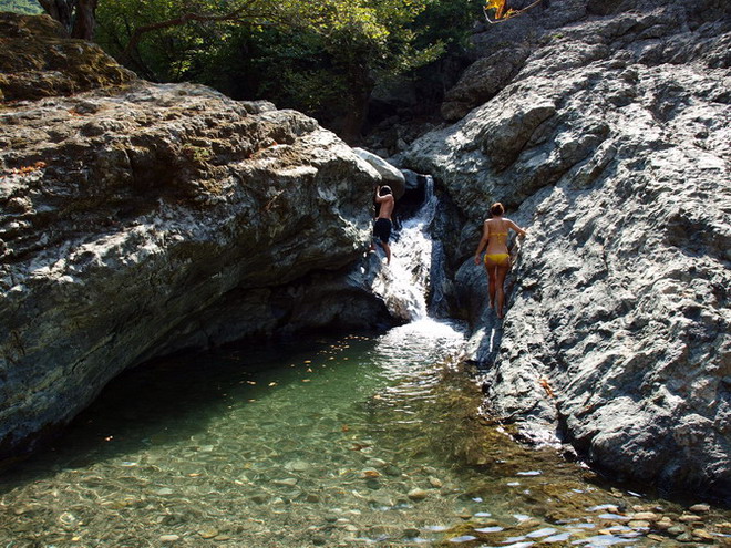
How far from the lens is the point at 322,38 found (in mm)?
20047

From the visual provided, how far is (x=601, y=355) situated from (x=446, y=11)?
19.9 m

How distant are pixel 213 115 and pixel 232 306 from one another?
4305 millimetres

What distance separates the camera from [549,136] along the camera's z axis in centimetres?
1238

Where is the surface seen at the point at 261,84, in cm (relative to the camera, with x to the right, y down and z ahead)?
(-427, -781, 2177)

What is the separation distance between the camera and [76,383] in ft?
23.0

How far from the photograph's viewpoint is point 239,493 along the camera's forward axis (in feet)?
17.9

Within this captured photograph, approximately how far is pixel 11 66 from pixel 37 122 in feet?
5.73

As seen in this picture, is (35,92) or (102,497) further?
(35,92)

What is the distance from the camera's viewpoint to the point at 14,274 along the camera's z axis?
591 cm

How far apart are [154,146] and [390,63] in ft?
51.4

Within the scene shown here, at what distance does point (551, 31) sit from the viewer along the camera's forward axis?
18.5 metres

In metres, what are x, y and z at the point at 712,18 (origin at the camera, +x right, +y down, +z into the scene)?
(9.29, -6.85, 14.12)

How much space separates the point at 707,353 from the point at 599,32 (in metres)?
13.1

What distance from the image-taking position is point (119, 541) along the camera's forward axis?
4.61 m

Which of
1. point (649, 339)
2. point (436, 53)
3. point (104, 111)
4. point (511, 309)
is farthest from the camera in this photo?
point (436, 53)

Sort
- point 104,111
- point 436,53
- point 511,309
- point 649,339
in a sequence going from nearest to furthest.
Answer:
point 649,339
point 104,111
point 511,309
point 436,53

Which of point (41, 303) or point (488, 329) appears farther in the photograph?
point (488, 329)

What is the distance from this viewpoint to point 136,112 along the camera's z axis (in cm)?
800

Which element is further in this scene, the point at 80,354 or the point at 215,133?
the point at 215,133

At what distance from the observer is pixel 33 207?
20.8 ft

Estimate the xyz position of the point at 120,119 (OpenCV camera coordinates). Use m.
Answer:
(-3.57, -2.26, 7.69)

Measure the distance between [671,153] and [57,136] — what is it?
31.3ft
